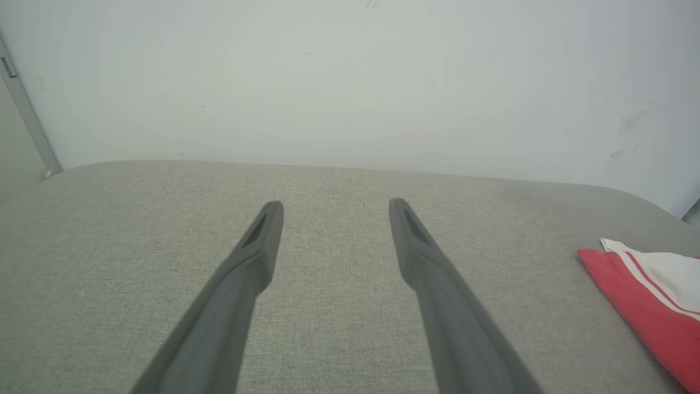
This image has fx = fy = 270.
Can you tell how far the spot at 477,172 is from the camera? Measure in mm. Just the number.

682

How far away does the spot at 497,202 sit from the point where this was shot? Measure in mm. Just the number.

404

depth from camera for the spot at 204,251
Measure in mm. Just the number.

257

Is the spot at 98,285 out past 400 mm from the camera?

No.

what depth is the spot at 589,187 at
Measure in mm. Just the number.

526

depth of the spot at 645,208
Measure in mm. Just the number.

479

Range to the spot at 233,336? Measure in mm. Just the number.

63

